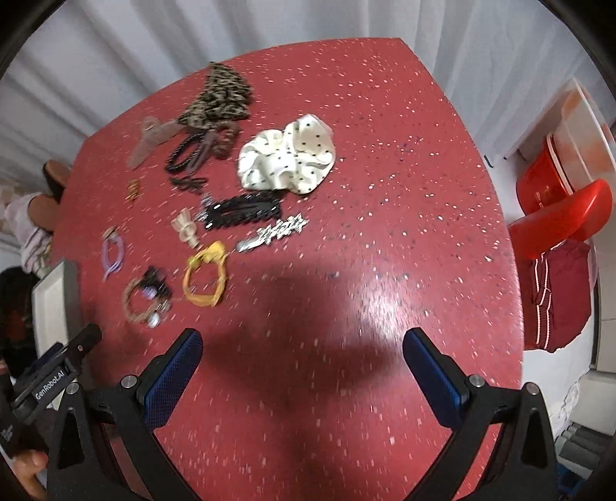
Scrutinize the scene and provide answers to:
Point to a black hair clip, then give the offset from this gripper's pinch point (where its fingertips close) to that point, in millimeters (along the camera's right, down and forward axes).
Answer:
[243,210], offset (-57, -87, 90)

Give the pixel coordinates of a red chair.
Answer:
(558,219)

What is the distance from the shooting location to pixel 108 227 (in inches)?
10.19

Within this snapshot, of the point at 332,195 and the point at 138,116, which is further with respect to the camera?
the point at 138,116

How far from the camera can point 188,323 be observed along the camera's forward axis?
0.690 ft

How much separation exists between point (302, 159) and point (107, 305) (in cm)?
29.9

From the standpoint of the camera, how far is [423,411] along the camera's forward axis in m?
0.16

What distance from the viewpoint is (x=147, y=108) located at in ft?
1.01

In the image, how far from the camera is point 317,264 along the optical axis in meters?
0.20

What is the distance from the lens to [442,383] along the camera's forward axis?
6.8 centimetres

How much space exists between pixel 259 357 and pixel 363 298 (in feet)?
0.34

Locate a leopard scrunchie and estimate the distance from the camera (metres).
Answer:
(220, 98), 0.217 metres

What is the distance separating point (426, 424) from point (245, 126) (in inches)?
14.70

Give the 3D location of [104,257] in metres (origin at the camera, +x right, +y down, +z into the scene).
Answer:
(-0.275, -0.009, 0.245)

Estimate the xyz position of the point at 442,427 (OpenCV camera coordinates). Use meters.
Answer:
(0.134, 0.156, 0.156)

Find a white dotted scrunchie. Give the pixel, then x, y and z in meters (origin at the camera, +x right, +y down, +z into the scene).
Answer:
(287,154), at (-0.012, -0.092, 0.185)

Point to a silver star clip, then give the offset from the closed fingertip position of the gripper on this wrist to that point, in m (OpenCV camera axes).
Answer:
(275, 233), offset (-0.024, -0.063, 0.079)

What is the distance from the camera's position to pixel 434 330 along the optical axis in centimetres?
17.7

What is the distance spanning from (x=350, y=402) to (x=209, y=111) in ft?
1.11

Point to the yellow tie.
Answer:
(206, 277)

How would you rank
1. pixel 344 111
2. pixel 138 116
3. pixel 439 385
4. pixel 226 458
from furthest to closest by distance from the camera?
pixel 138 116
pixel 344 111
pixel 226 458
pixel 439 385

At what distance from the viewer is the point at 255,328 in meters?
0.20

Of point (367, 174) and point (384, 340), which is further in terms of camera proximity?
point (367, 174)
